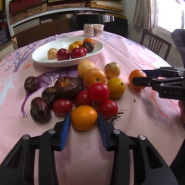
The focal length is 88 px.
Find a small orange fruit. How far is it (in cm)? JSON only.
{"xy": [84, 117], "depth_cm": 10.6}
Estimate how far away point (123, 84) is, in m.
0.14
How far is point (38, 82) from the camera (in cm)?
18.2
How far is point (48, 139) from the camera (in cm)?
6.4
